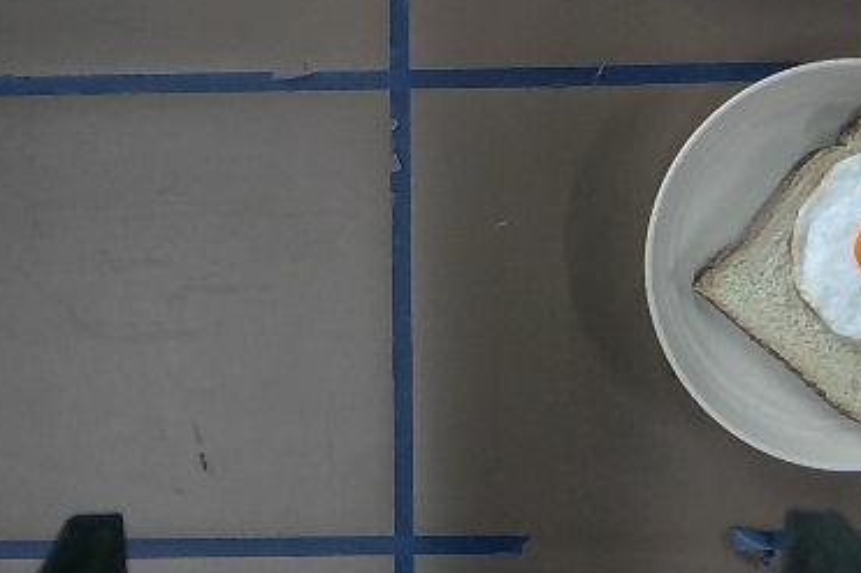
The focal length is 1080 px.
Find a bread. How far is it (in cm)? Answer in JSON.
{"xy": [857, 376], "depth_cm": 52.0}
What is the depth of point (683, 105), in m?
0.54
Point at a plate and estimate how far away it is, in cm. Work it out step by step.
Location: (729, 168)
Endpoints: (852, 59), (852, 469)
Size in the image = 469 - 59 = 410 px
Physical size ~ 19.8 cm
Distance from the camera = focal length * physical size / size in the image = 1080 * 19.8 / 410 = 52.2 cm
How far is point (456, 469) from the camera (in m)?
0.55
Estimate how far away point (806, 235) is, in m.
0.52
